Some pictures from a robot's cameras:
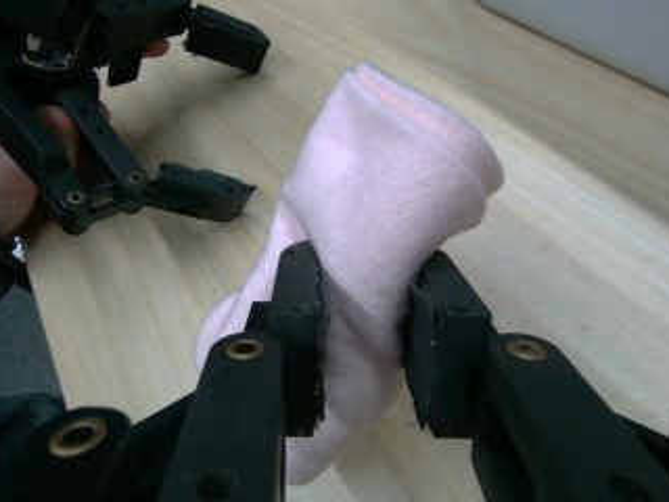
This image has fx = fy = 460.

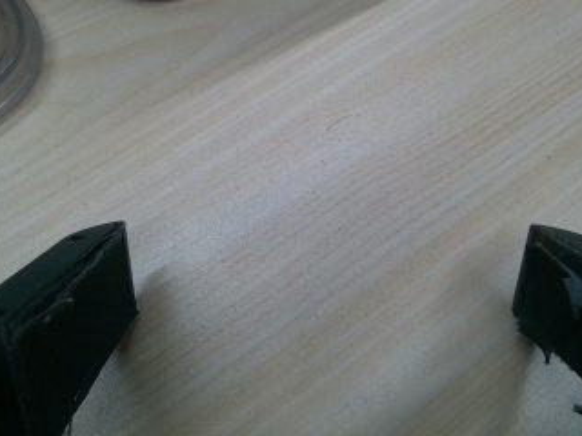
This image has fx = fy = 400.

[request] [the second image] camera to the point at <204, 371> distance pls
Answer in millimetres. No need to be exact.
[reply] The point at <204, 371> sits about 89 millimeters away.
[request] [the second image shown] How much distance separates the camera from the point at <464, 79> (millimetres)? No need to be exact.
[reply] Estimated at 129 millimeters.
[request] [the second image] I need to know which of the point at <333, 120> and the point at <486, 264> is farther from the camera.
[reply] I think the point at <333, 120>.
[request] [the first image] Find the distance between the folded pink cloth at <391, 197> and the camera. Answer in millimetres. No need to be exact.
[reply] It's 83 millimeters away.
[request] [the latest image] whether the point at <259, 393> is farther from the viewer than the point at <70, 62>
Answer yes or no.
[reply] No
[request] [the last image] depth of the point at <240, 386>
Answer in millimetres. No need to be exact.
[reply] Around 88 millimeters.
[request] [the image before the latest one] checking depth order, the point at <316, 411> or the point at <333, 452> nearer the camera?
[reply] The point at <316, 411> is closer to the camera.
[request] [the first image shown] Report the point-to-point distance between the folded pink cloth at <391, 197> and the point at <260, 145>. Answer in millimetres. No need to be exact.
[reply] About 154 millimeters, straight-line.
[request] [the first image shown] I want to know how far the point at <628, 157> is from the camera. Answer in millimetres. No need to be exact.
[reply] 162 millimeters from the camera.
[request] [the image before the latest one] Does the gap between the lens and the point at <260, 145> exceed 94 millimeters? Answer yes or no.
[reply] Yes
